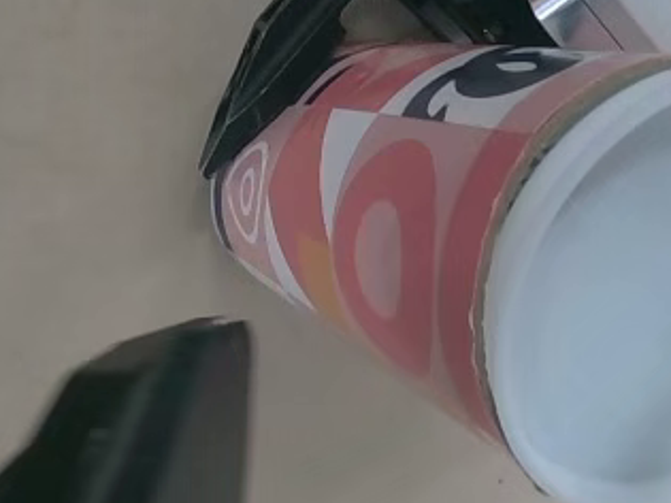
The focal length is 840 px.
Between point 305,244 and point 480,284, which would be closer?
point 480,284

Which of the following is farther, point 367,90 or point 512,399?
point 367,90

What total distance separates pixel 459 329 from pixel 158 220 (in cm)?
13.6

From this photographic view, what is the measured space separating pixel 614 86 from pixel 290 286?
8.9 centimetres

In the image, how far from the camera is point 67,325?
22.1cm

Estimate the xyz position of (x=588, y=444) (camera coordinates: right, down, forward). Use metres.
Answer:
(0.032, 0.025, 0.104)

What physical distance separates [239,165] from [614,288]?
0.11 m

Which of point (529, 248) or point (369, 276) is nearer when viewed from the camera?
point (529, 248)

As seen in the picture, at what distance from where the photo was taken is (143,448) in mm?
69

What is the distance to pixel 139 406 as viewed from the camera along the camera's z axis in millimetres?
73

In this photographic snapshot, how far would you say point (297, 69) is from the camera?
188mm

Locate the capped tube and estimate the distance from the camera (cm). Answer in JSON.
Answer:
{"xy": [365, 237], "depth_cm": 13.0}

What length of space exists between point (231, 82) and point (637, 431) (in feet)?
0.43

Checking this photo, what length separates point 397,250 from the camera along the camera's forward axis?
4.70 inches

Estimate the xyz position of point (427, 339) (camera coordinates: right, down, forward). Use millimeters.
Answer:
(13, 12, 112)

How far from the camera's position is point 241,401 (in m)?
0.10

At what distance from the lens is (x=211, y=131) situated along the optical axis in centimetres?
21.3

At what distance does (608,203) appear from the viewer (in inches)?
3.92
